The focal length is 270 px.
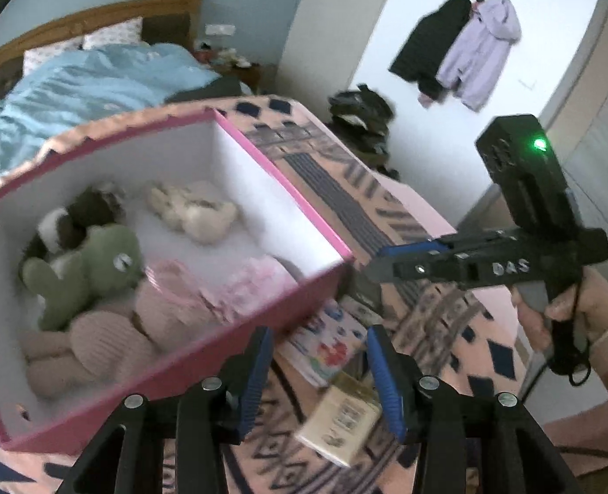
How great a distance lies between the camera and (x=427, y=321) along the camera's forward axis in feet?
1.012

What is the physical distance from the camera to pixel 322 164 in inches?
18.15

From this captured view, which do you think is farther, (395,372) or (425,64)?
(425,64)

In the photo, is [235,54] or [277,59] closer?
[235,54]

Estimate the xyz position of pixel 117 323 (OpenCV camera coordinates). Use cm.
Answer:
(-14.5, 5.6, 16.7)

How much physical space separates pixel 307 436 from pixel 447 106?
5.236 ft

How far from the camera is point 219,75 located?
0.971 m

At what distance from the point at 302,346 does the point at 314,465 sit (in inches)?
4.43

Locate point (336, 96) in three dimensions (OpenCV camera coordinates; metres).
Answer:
(0.185, -0.922, 1.468)

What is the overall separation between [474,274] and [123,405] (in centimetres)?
17.0

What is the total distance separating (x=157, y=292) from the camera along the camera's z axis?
0.181 m

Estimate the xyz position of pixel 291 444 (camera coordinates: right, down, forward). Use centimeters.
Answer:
(-1.4, 16.8, 18.7)

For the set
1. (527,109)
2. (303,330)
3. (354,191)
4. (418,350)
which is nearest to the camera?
(303,330)

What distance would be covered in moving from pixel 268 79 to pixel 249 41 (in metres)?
0.438

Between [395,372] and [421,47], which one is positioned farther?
[421,47]

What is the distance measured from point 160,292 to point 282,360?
0.128 metres

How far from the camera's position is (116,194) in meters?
0.226

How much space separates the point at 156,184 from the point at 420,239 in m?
0.395

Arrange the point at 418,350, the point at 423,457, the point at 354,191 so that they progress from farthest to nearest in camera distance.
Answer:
the point at 354,191 → the point at 418,350 → the point at 423,457

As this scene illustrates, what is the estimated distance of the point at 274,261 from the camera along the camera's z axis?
0.260 meters

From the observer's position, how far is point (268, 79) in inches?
82.91

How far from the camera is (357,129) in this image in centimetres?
148.6

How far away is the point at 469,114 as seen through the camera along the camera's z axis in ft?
3.671
